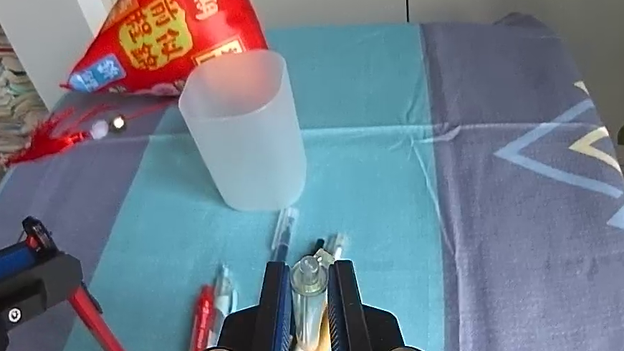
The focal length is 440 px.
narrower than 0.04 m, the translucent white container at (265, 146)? No
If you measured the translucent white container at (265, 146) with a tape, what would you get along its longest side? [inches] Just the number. 4.4
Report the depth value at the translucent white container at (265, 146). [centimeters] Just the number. 27.3
